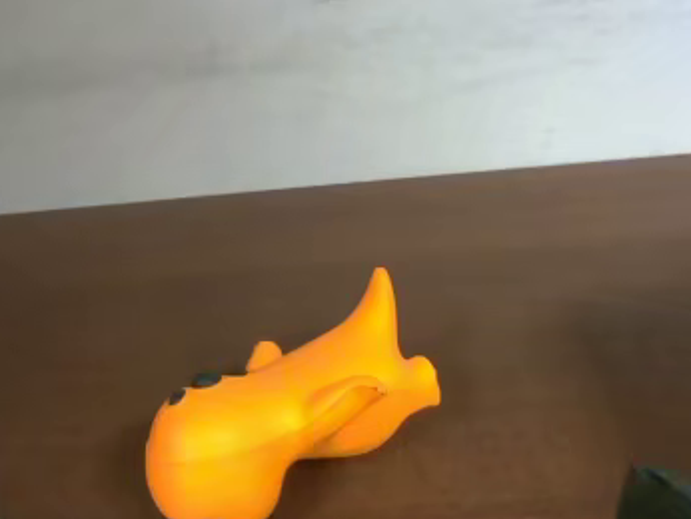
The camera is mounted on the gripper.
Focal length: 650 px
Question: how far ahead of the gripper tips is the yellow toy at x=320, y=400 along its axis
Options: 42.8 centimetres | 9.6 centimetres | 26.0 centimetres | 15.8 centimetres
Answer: 15.8 centimetres

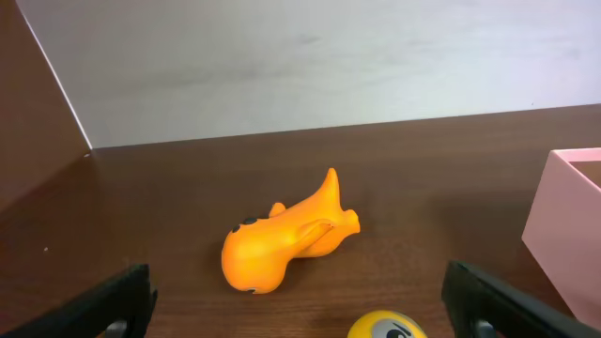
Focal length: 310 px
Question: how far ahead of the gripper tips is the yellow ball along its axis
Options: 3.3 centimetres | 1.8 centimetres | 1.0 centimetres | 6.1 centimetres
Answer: 6.1 centimetres

